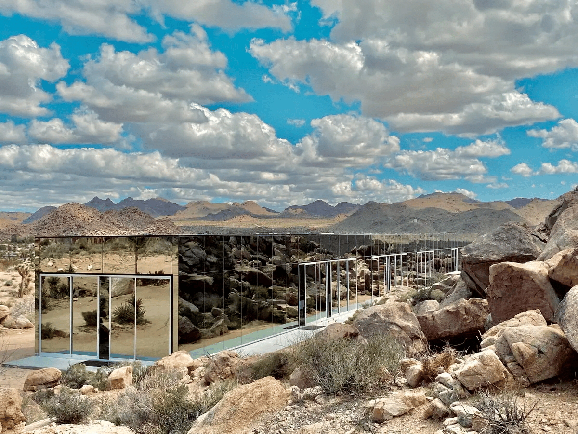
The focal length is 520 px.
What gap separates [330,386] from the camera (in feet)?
23.8

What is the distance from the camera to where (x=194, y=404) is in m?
8.03

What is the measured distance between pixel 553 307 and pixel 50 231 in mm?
72169

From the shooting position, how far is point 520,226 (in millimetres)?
16938

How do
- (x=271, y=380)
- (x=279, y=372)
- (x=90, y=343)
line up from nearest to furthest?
(x=271, y=380), (x=279, y=372), (x=90, y=343)

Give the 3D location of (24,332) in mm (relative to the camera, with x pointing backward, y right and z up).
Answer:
(-22703, -11653, -5100)

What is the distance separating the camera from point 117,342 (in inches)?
605

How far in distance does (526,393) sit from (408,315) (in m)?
6.61

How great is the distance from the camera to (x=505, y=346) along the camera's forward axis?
669cm

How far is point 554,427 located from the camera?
512cm

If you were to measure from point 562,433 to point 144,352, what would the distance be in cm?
1225

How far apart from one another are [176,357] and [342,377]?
731cm

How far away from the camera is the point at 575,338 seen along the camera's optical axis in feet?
19.9

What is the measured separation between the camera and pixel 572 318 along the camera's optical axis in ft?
20.4

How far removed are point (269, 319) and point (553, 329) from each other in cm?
1298

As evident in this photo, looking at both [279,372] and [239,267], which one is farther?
[239,267]

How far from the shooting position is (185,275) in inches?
582

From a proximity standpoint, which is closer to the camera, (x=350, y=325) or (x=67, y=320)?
(x=350, y=325)

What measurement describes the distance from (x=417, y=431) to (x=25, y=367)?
13.6m

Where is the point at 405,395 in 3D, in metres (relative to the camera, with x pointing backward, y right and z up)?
(-6.30, 1.43, -2.18)

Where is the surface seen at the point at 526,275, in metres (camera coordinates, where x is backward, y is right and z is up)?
(-11.04, 5.08, -1.25)

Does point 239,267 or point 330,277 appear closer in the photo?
point 239,267

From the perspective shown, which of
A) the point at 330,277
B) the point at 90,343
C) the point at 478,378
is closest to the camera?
the point at 478,378
